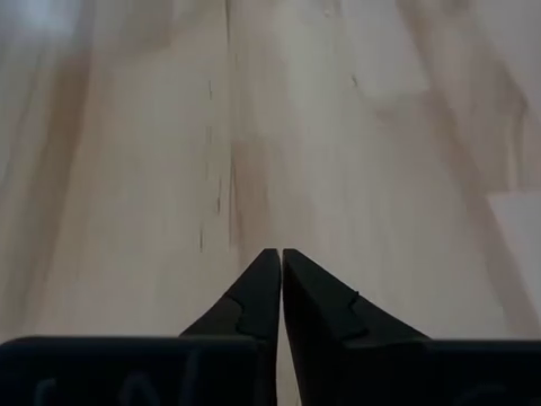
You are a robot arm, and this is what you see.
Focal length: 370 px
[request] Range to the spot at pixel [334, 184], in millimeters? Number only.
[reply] 216
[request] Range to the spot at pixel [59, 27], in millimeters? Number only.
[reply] 323
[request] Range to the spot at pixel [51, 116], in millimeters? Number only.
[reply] 267
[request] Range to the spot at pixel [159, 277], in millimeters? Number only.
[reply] 197
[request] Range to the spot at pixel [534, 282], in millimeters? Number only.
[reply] 179
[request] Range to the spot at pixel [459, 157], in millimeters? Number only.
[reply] 217
